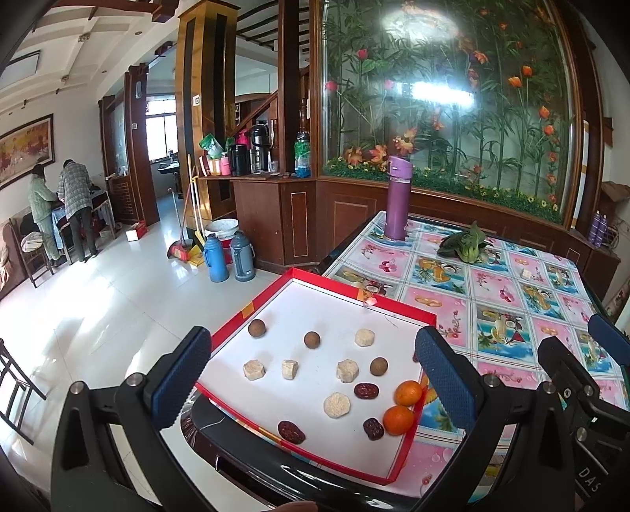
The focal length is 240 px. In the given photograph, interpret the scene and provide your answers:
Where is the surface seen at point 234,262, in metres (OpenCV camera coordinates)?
(-0.567, 0.024, 1.710)

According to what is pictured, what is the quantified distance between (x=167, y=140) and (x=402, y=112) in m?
5.012

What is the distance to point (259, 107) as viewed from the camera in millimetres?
1704

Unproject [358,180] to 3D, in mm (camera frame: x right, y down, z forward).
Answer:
(287, -491, 1441)

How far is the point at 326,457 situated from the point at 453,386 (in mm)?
190

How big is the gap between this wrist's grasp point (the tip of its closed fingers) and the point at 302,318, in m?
0.236

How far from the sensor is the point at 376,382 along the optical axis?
0.862 ft

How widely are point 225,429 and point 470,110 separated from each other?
1676 mm

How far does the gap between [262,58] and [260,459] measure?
5183mm

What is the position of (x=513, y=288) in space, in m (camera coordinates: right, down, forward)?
(0.467, 0.068, 0.417)

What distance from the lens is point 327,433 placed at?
204mm

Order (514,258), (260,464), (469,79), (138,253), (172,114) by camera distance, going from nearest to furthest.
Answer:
(260,464) → (514,258) → (469,79) → (138,253) → (172,114)

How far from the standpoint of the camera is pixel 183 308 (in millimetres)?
1471

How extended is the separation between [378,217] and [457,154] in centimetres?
92.6

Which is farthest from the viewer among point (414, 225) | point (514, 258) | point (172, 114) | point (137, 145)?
point (172, 114)

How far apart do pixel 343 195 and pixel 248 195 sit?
0.673m

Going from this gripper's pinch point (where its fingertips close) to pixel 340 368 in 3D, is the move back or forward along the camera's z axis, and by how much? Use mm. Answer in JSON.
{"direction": "forward", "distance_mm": 132}

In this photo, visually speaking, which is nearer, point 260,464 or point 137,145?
point 260,464

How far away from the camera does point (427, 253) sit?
57.1 cm

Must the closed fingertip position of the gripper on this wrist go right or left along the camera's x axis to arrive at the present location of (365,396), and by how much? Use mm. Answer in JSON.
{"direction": "right", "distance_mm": 60}

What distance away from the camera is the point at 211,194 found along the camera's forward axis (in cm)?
194.8

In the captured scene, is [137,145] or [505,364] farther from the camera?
[137,145]

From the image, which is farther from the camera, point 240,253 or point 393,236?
point 240,253

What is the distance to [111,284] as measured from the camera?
65.65 inches

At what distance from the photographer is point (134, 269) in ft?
6.276

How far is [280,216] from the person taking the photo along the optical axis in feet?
5.278

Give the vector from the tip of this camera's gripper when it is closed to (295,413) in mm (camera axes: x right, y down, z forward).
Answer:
(-18, 133, 95)
